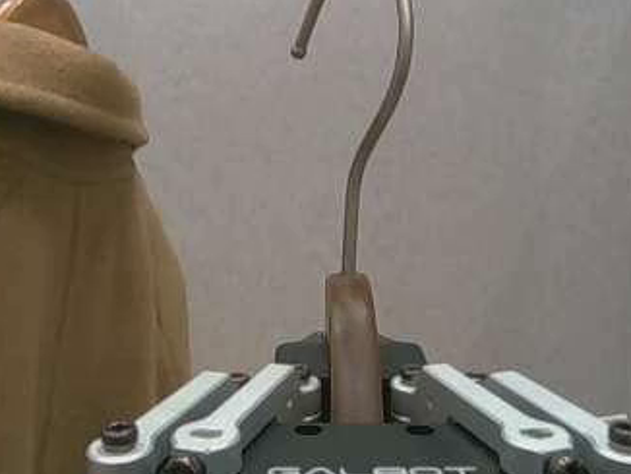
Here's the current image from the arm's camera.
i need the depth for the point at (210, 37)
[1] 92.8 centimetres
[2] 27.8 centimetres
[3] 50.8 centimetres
[1]
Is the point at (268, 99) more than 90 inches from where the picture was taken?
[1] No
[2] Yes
[1]
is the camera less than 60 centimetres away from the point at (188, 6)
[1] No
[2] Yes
[1]
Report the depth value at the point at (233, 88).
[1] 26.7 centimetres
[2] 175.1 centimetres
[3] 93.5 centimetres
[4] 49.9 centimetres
[3]
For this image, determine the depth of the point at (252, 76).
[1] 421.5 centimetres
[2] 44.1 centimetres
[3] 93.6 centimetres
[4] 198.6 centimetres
[3]
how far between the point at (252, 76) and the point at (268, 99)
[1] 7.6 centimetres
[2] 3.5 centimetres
[2]
